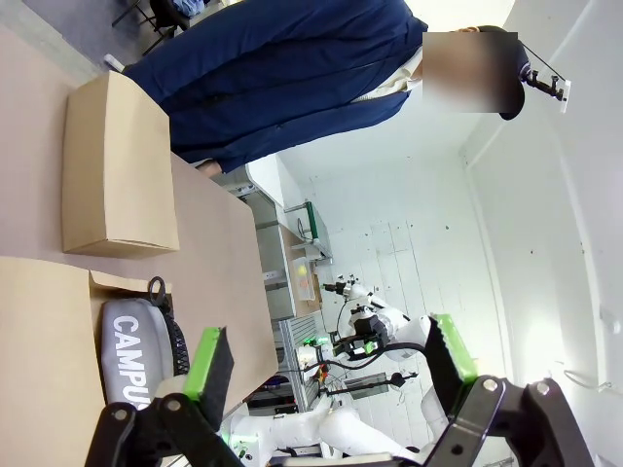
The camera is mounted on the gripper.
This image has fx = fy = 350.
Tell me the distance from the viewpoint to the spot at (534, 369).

The spot at (534, 369) sits about 237.9 centimetres away.

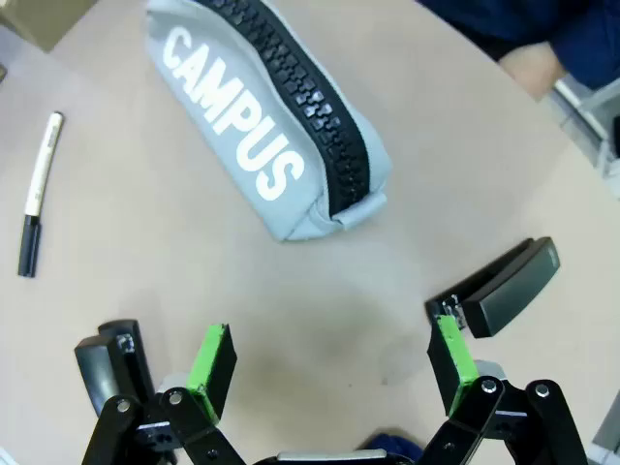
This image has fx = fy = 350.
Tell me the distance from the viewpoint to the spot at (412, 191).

The spot at (412, 191) sits about 26.1 centimetres away.

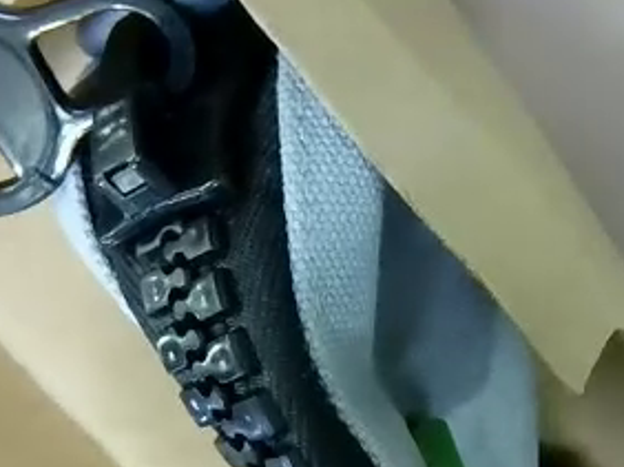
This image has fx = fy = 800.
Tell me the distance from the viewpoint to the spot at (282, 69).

The spot at (282, 69) sits about 10.2 centimetres away.

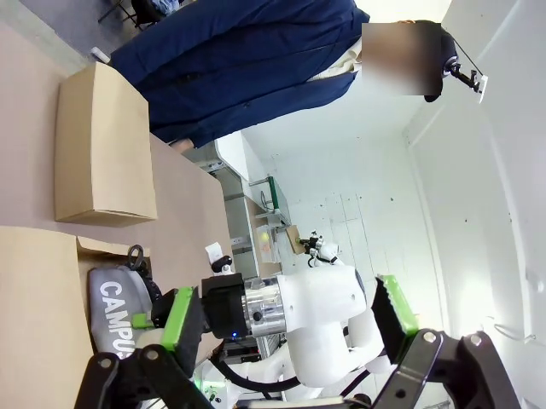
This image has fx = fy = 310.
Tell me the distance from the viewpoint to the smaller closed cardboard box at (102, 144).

The smaller closed cardboard box at (102, 144) sits about 39.6 centimetres away.

